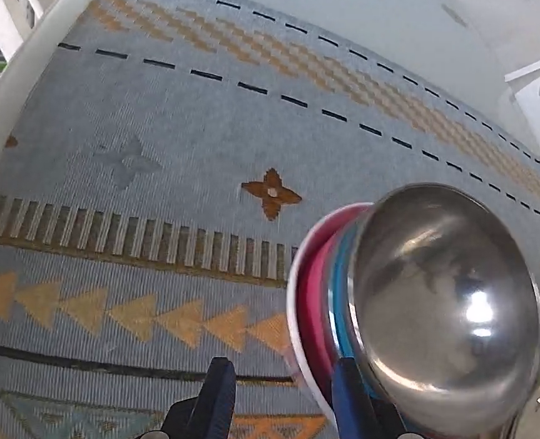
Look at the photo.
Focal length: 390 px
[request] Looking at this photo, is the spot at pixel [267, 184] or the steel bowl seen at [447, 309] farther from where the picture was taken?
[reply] The spot at pixel [267, 184].
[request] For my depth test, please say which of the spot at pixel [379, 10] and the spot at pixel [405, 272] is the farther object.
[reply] The spot at pixel [379, 10].
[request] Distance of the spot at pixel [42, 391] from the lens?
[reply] 6.1 inches.
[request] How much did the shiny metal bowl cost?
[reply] Can't tell its price from the photo.
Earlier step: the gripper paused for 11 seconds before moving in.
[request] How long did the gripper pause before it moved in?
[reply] It paused for 11 seconds.
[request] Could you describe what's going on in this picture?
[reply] A shiny metal bowl sits with pink and blue bowls nested behind it, at the right side of the view. Beneath them is a grey patterned fabric with dashed lines, triangles and a small brown flower-like motif. Dark gripper fingertips reach in from the bottom edge, close to the bowls.
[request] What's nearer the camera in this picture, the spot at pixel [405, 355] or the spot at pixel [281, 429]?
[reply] The spot at pixel [405, 355].
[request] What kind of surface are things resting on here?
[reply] A grey fabric with woven patterns
